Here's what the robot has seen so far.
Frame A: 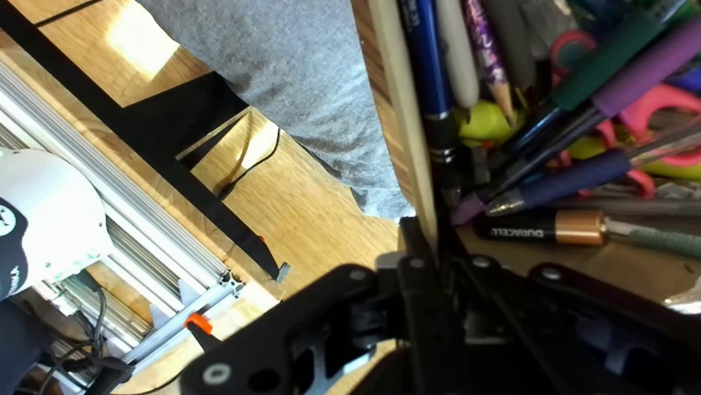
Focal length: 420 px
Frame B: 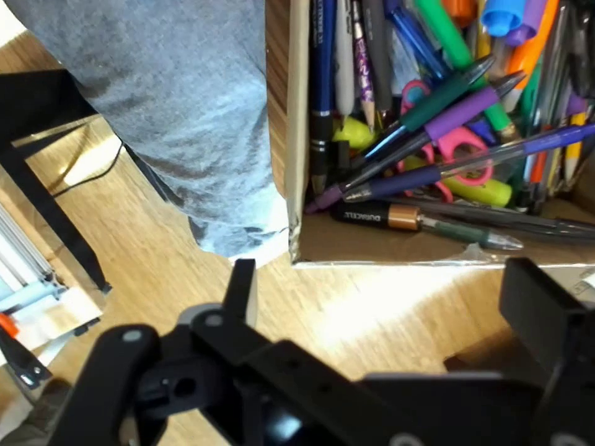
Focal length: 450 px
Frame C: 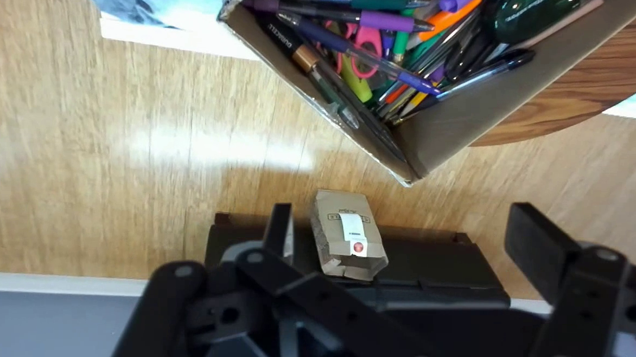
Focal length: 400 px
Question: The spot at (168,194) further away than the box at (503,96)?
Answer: yep

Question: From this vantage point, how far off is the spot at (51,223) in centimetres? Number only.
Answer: 162.9

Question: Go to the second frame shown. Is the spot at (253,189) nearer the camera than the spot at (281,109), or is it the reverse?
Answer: spot at (281,109)

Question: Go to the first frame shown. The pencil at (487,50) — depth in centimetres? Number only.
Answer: 16.4

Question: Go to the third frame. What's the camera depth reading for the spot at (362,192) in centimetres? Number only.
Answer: 168.6

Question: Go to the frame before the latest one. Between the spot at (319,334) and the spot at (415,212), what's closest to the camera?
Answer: spot at (415,212)

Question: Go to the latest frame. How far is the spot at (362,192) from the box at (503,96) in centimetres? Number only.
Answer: 138.6

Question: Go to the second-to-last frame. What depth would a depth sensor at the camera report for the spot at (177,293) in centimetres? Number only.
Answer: 148.9

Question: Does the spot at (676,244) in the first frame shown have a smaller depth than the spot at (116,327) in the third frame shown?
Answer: yep

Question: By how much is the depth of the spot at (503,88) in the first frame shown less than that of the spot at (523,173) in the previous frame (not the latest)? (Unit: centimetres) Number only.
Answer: 10.7

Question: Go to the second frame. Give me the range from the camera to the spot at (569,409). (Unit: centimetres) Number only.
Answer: 7.6

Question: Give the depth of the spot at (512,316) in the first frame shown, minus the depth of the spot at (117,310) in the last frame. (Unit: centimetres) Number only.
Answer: -175.4

